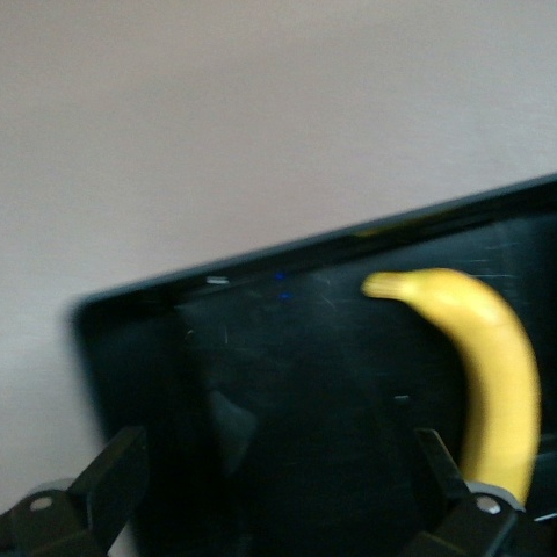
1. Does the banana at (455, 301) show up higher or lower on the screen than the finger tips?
higher
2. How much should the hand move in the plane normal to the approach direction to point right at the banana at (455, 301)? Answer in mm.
98 millimetres to the right and 42 millimetres up
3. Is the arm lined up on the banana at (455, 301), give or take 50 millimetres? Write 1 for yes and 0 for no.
0
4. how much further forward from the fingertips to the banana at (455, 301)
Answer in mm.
109 millimetres
